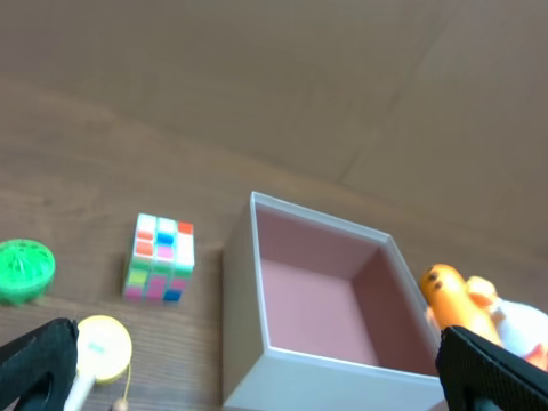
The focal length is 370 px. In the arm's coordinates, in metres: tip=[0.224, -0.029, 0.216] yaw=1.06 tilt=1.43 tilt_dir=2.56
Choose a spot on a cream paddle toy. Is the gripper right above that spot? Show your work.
Cream paddle toy: pixel (104, 338)
Where the gripper would land: below the image
Offset right in the image ≈ -0.040 m
Offset up in the image ≈ 0.120 m
Image right, in the arm's axes = (cos(yaw), sin(yaw)) = (cos(1.06), sin(1.06)) = (0.489, 0.872)
Image up, in the arm's axes = (-sin(yaw), cos(yaw)) = (-0.872, 0.489)
Move = offset right × image right + offset up × image up = -0.040 × (0.489, 0.872) + 0.120 × (-0.872, 0.489) = (-0.124, 0.024) m
New position = tip + move = (0.224, -0.029) + (-0.124, 0.024) = (0.100, -0.005) m
Distance to move = √((-0.124)² + 0.024²) = 0.126 m
Lined up (within 0.02 m)? 0.126 ≥ 0.02, so no
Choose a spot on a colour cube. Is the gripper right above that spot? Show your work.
Colour cube: pixel (162, 251)
Where the gripper would land: below the image
Offset right in the image ≈ -0.019 m
Offset up in the image ≈ 0.191 m
Image right, in the arm's axes = (cos(yaw), sin(yaw)) = (cos(1.06), sin(1.06)) = (0.489, 0.872)
Image up, in the arm's axes = (-sin(yaw), cos(yaw)) = (-0.872, 0.489)
Move = offset right × image right + offset up × image up = -0.019 × (0.489, 0.872) + 0.191 × (-0.872, 0.489) = (-0.176, 0.077) m
New position = tip + move = (0.224, -0.029) + (-0.176, 0.077) = (0.048, 0.048) m
Distance to move = √((-0.176)² + 0.077²) = 0.192 m
Lined up (within 0.02 m)? 0.192 ≥ 0.02, so no
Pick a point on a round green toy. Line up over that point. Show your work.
Round green toy: pixel (18, 264)
Where the gripper would land: below the image
Offset right in the image ≈ -0.126 m
Offset up in the image ≈ 0.161 m
Image right, in the arm's axes = (cos(yaw), sin(yaw)) = (cos(1.06), sin(1.06)) = (0.489, 0.872)
Image up, in the arm's axes = (-sin(yaw), cos(yaw)) = (-0.872, 0.489)
Move = offset right × image right + offset up × image up = -0.126 × (0.489, 0.872) + 0.161 × (-0.872, 0.489) = (-0.202, -0.031) m
New position = tip + move = (0.224, -0.029) + (-0.202, -0.031) = (0.022, -0.060) m
Distance to move = √((-0.202)² + (-0.031)²) = 0.204 m
Lined up to begin with (within 0.02 m)? 0.204 ≥ 0.02, so no
